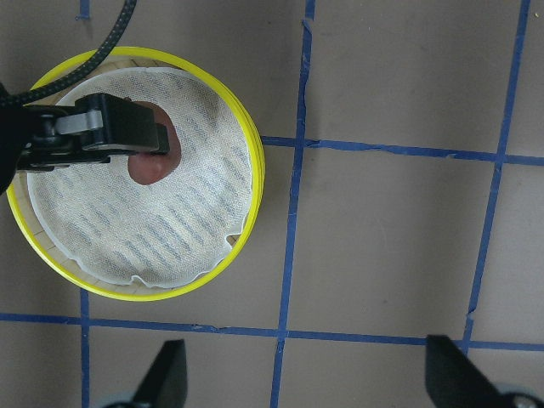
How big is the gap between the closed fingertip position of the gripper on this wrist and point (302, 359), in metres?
0.374

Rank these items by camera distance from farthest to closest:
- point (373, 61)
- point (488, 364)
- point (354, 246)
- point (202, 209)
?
point (488, 364)
point (354, 246)
point (373, 61)
point (202, 209)

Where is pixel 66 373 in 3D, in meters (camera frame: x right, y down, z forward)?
(-0.264, 0.216, 0.502)

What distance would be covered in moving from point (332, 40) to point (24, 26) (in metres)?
0.334

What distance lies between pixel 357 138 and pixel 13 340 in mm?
490

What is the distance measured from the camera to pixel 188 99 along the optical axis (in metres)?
0.359

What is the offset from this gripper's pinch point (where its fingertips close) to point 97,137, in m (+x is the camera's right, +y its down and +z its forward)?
(-0.108, -0.094, 0.056)

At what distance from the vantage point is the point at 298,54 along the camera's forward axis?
435 mm

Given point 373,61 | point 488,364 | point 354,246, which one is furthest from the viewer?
point 488,364

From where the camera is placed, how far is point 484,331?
0.503m

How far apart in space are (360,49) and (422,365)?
39.9 cm

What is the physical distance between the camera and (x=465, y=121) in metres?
0.453

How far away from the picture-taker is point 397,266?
0.484 metres

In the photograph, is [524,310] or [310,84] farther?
[524,310]

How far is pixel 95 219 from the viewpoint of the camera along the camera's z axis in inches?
14.82

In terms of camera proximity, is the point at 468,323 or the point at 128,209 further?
the point at 468,323

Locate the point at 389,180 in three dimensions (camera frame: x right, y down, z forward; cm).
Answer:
(13.6, -2.8, 46.4)

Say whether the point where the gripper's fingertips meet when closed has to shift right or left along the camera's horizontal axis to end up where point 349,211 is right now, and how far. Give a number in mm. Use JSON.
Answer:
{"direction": "right", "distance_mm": 79}

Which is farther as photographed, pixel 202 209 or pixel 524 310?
pixel 524 310

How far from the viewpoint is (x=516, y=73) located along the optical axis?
44.4 centimetres

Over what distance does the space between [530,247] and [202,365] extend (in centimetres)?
43.4

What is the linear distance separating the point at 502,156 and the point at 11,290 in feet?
1.998

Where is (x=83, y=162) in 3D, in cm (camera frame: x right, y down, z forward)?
(-12.0, -2.6, 24.9)

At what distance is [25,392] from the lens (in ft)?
1.661

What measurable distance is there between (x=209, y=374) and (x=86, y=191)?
283mm

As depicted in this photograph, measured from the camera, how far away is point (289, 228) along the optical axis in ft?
1.550

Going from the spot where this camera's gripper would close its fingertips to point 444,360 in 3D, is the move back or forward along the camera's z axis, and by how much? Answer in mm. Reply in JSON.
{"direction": "back", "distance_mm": 30}
